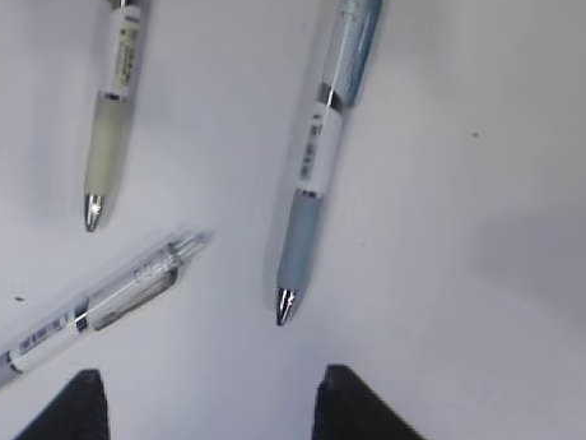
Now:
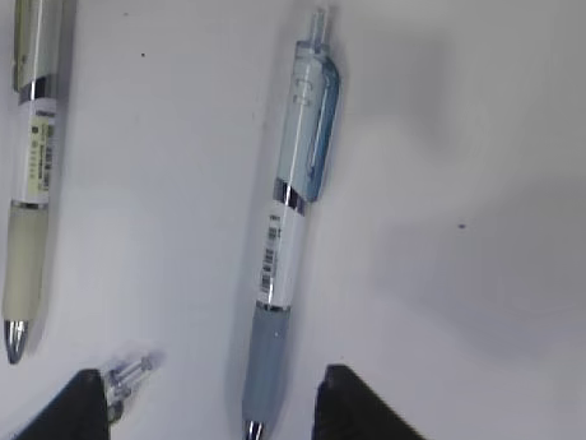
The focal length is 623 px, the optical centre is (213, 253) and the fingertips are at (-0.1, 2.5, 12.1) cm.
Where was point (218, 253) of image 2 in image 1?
[266, 147]
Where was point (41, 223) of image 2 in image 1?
[120, 113]
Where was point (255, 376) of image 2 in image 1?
[290, 251]
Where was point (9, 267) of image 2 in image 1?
[92, 148]
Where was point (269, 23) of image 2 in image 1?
out of view
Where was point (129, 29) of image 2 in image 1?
out of view
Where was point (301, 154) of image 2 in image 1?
[344, 62]
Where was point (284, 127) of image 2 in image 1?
[331, 37]
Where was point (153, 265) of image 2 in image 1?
[210, 156]
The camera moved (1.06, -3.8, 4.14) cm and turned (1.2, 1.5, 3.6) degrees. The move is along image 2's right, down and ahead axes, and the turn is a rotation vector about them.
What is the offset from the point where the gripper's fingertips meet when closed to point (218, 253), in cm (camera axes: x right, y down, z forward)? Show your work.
In image 1: (266, 147)
Lens distortion: small
Without the rotation = (266, 147) rotated by (-1.2, -1.5, -3.6) degrees = (243, 158)
Parallax in y = 158 - 253 = -95 px
Pixels from centre = 158 - 253 = -95 px
Depth = (focal length × move down - pixels from centre × move ahead) / parallax = (623 × (-3.8) - (-95) × 4.14) / (-95) = (-2367.4 - (-393.3)) / (-95) = -1974.1 / (-95) = 20.8 cm
Right of the camera = (x - centre x) × depth / focal length = (218 - 213) × 20.8 / 623 = 0.2 cm
Down from the camera = (y - centre y) × depth / focal length = (253 - 253) × 20.8 / 623 = 0.0 cm
Offset = (right, down, depth) - fingertips = (0.2, 0.0, 20.8) - (-0.1, 2.5, 12.1) = (0.3, -2.5, 8.7) cm
Between the fingers? no
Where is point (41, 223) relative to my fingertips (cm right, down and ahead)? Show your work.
In image 1: (120, 113)
Lens distortion: small
Without the rotation = (120, 113) rotated by (-1.2, -1.5, -3.6) degrees = (95, 133)
Parallax in y = 133 - 223 = -90 px
Pixels from centre = 133 - 253 = -120 px
Depth = (focal length × move down - pixels from centre × move ahead) / parallax = (623 × (-3.8) - (-120) × 4.14) / (-90) = (-2367.4 - (-496.8)) / (-90) = -1870.6 / (-90) = 20.8 cm
Right of the camera = (x - centre x) × depth / focal length = (41 - 213) × 20.8 / 623 = -5.7 cm
Down from the camera = (y - centre y) × depth / focal length = (223 - 253) × 20.8 / 623 = -1.0 cm
Offset = (right, down, depth) - fingertips = (-5.7, -1.0, 20.8) - (-0.1, 2.5, 12.1) = (-5.6, -3.5, 8.7) cm
Between the fingers? no
